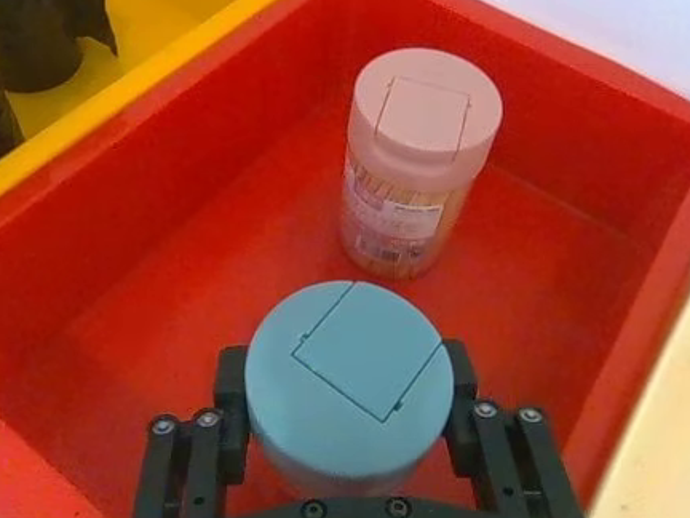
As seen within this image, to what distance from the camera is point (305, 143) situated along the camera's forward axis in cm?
29.4

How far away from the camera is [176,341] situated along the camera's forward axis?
23.7 cm

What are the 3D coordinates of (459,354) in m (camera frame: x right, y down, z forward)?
(0.028, 0.023, 0.159)

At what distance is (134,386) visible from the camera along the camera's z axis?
227mm

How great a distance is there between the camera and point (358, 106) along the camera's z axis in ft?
0.666

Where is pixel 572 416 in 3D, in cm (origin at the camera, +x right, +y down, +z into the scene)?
(5.9, 4.1, 16.8)

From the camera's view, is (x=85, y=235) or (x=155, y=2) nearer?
(x=85, y=235)

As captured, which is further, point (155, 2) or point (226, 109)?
point (155, 2)

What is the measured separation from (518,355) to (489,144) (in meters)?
0.089

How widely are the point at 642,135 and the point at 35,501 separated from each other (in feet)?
0.774

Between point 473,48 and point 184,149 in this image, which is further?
point 473,48

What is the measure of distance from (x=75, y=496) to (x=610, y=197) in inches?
9.13

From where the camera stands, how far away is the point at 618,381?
0.169 metres

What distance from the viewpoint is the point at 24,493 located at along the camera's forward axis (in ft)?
0.464

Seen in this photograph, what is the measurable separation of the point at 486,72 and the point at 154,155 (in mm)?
142

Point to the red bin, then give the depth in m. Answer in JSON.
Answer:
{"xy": [203, 229], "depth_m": 0.263}

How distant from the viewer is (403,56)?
0.216 metres

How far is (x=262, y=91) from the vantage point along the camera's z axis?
0.849 ft

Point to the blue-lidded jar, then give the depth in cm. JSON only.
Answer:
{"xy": [347, 357], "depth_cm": 15.3}
